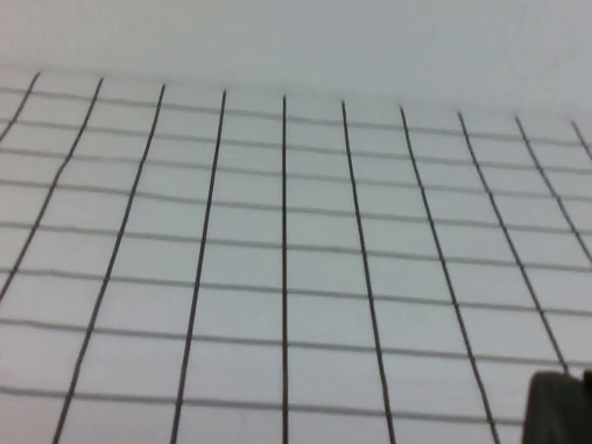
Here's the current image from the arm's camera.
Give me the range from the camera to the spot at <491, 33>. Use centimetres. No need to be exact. 74 cm
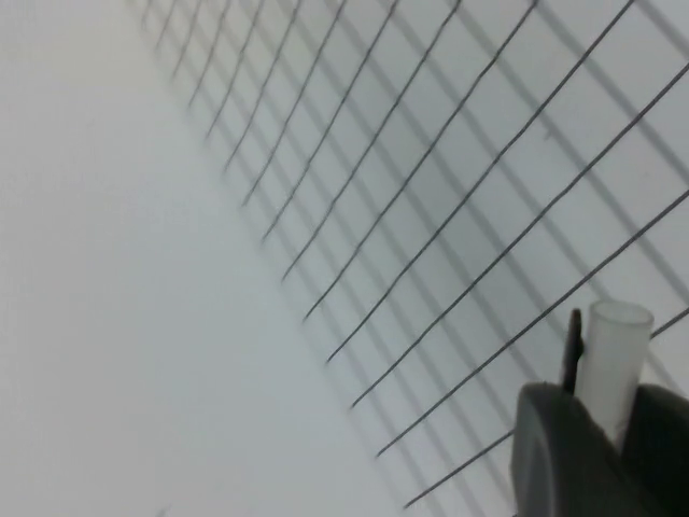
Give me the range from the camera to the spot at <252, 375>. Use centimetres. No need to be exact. 55 cm
